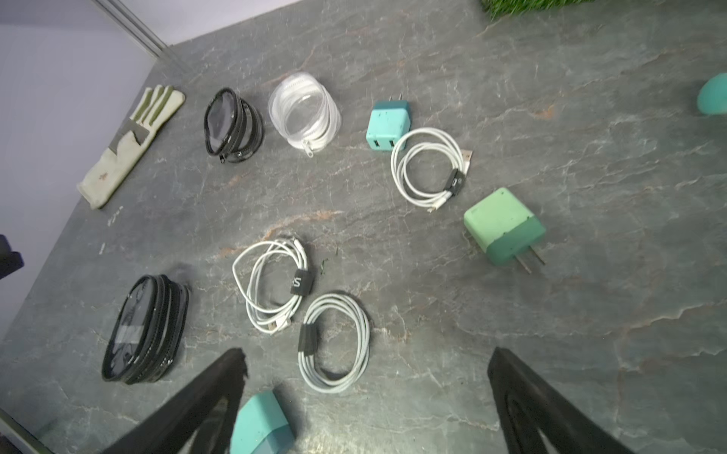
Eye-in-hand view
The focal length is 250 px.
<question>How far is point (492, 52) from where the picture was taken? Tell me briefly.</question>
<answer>Roughly 0.290 meters.</answer>
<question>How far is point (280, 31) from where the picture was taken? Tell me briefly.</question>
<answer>Roughly 0.472 meters.</answer>
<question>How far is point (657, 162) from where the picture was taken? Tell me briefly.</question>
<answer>Roughly 0.200 meters.</answer>
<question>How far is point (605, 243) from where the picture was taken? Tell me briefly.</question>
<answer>Roughly 0.193 meters.</answer>
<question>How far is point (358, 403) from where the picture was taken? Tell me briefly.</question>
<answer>Roughly 0.211 meters.</answer>
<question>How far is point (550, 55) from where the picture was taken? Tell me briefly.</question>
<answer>Roughly 0.264 meters.</answer>
